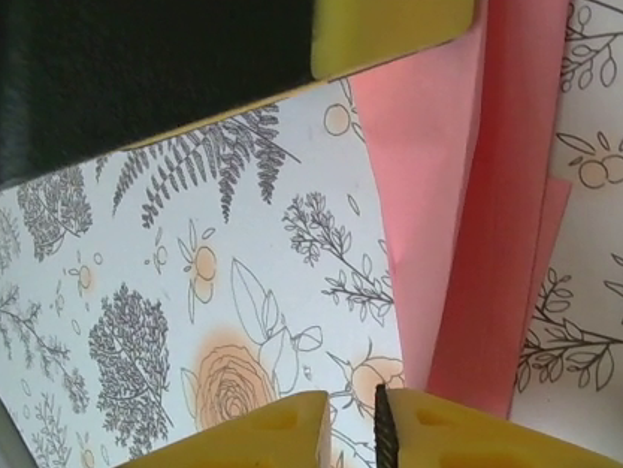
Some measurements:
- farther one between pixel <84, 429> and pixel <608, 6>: pixel <84, 429>
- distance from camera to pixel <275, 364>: 6.4 inches
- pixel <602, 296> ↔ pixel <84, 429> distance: 8.4 inches
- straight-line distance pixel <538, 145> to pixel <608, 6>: 1.1 inches
